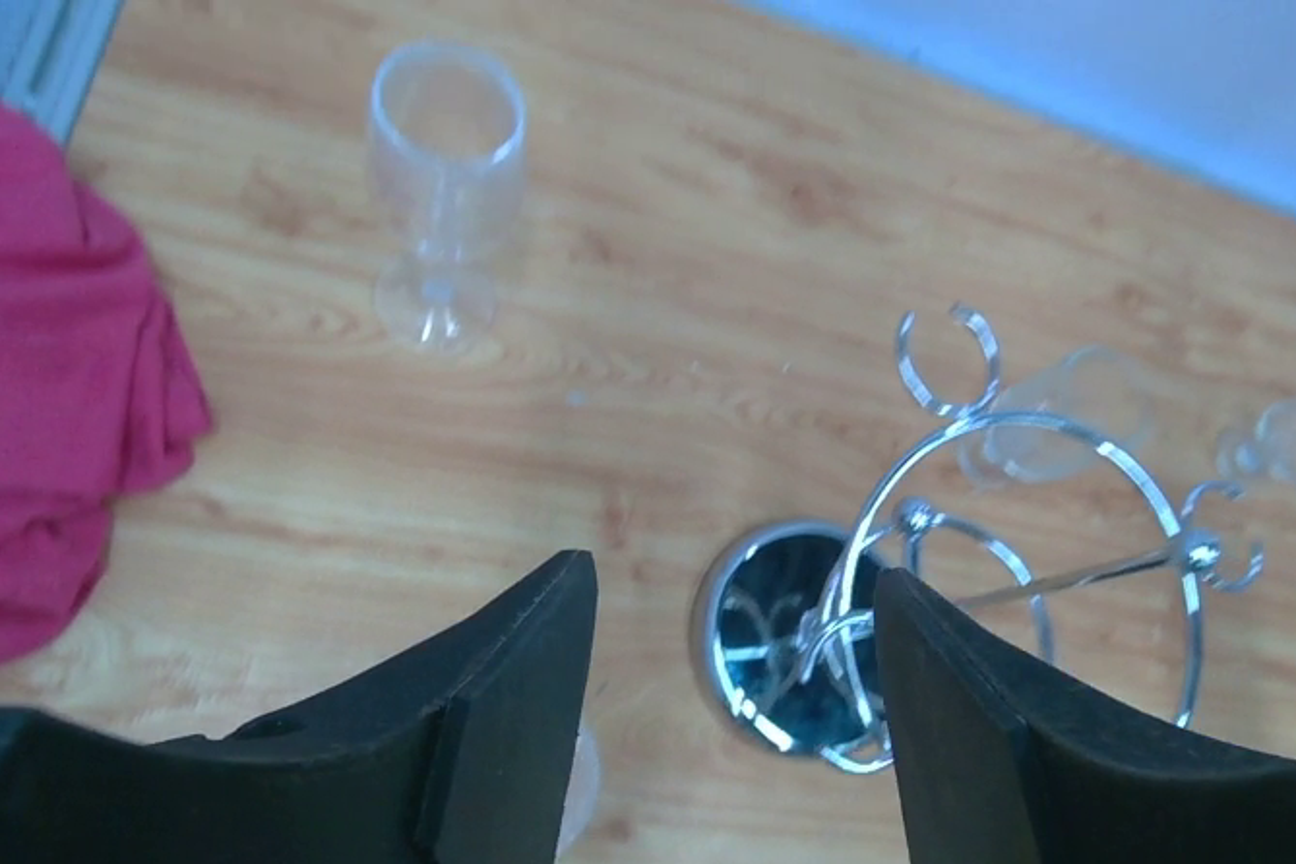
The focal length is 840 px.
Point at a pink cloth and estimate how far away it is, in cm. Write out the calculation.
Position in the image: (55, 417)
Edges: (55, 146), (55, 634)
Span in the image = 634 - 146 = 488 px
Physical span ≈ 23.3 cm
Depth = focal length * physical span / span in the image = 840 * 23.3 / 488 = 40.1 cm
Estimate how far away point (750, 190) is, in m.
0.593
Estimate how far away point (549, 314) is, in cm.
51.5
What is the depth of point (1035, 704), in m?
0.083
